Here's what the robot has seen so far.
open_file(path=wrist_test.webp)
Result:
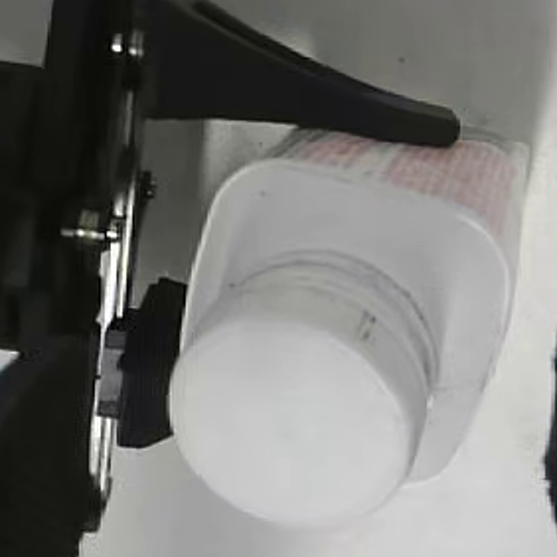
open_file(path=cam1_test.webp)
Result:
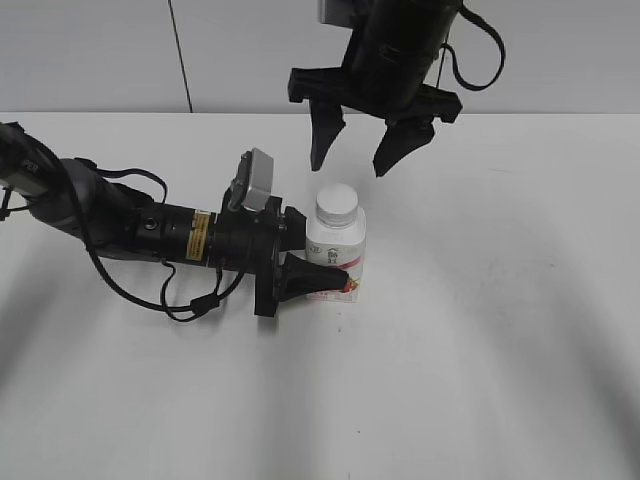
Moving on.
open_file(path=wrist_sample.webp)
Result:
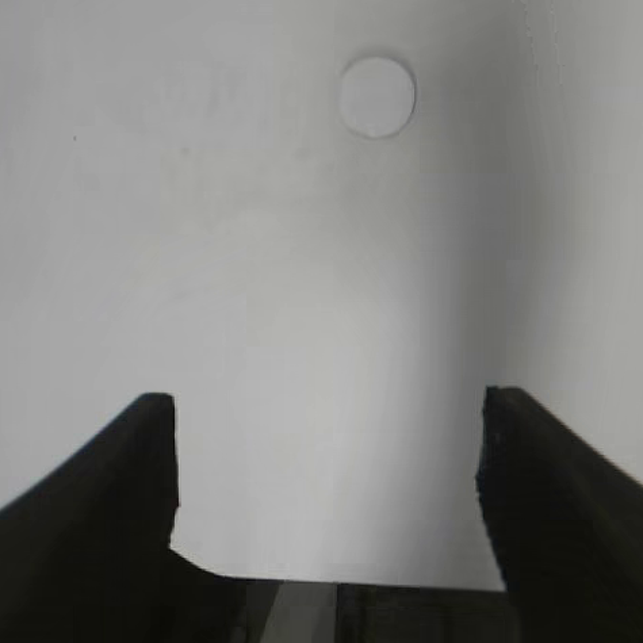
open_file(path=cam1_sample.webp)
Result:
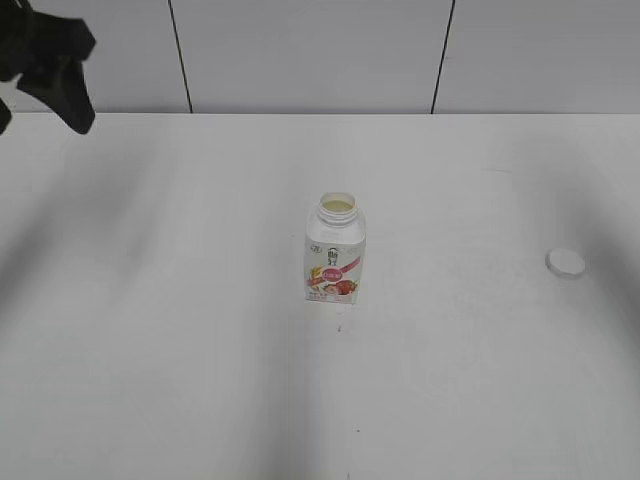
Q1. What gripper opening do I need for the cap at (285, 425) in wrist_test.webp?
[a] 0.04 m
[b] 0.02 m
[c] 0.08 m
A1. [a] 0.04 m

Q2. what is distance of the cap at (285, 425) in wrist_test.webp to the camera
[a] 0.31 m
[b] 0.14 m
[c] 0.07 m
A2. [b] 0.14 m

